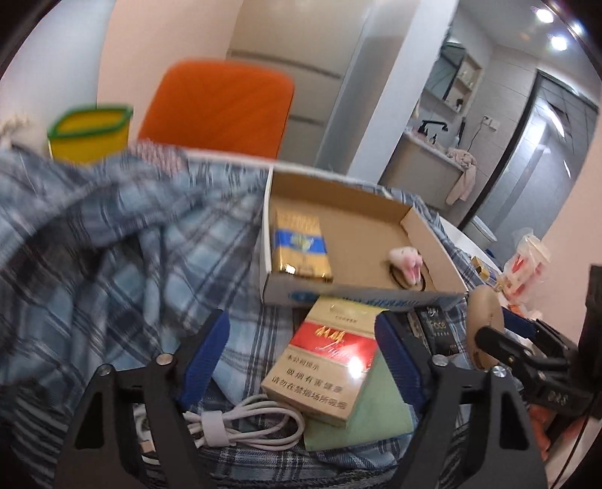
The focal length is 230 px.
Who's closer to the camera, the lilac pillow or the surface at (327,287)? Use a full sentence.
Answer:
I don't see the lilac pillow anywhere in the frame.
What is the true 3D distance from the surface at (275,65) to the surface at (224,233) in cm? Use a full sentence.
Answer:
The estimated distance from the surface at (224,233) to the surface at (275,65) is 87.3 cm.
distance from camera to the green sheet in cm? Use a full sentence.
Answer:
The camera sees the green sheet at a depth of 11.5 cm.
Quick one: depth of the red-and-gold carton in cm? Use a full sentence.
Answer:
The z-distance from the camera to the red-and-gold carton is 13.1 cm.
